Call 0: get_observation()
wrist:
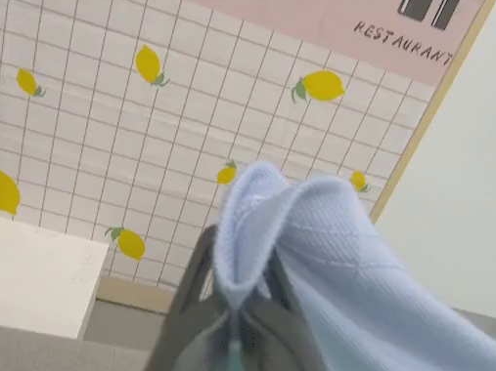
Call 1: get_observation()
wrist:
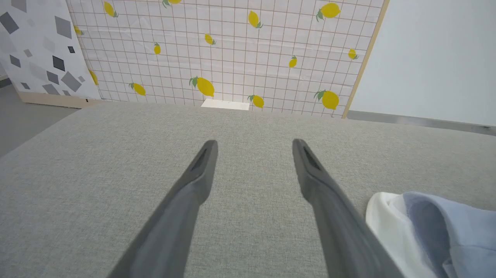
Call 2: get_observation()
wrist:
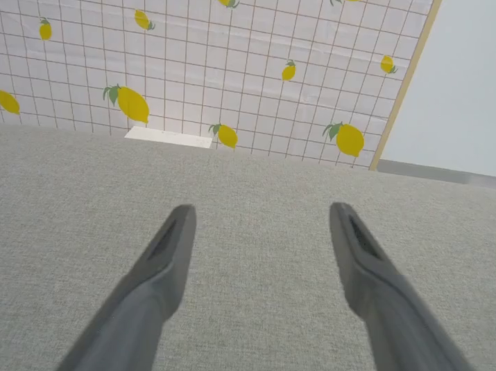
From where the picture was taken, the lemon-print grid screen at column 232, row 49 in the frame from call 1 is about 79 cm away.
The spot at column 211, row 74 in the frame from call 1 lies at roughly 86 cm from the camera.
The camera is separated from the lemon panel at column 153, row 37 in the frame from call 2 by 80 cm.
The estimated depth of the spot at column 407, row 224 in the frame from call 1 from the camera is 18 cm.
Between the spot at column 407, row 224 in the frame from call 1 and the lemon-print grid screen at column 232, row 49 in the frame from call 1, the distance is 78 cm.
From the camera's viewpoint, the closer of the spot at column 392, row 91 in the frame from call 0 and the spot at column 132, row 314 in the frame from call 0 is the spot at column 392, row 91 in the frame from call 0.
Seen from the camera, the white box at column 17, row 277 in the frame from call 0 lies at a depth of 75 cm.
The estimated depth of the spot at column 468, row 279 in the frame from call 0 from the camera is 123 cm.
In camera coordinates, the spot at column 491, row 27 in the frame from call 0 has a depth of 94 cm.
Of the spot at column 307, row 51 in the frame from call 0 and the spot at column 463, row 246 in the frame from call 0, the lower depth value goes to the spot at column 307, row 51 in the frame from call 0.
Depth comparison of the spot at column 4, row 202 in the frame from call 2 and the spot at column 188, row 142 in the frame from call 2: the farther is the spot at column 188, row 142 in the frame from call 2.
